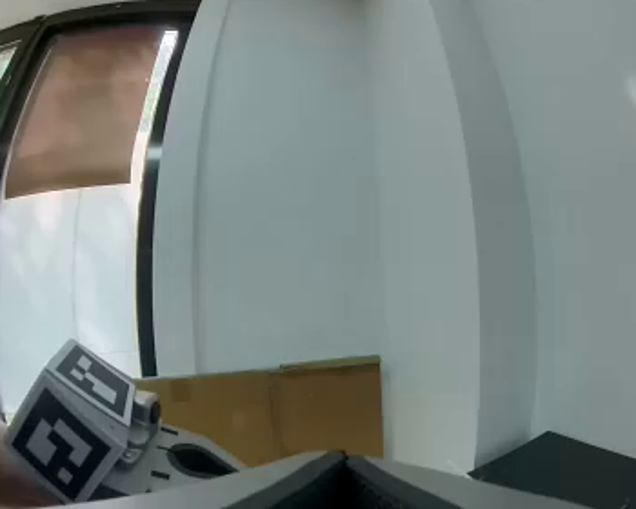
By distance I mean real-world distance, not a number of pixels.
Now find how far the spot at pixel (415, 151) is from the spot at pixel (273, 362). From the spot at pixel (273, 362) to the spot at pixel (415, 151) it is 61.5 centimetres.
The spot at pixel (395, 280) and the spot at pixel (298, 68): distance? Between the spot at pixel (395, 280) and the spot at pixel (298, 68), the distance is 71.3 centimetres.
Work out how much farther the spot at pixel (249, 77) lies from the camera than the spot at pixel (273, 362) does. Relative to the camera, the spot at pixel (249, 77) is deeper than the spot at pixel (273, 362) by 15.5 centimetres.
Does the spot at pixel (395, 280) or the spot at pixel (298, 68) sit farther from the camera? Between the spot at pixel (395, 280) and the spot at pixel (298, 68), the one lying at greater depth is the spot at pixel (298, 68).
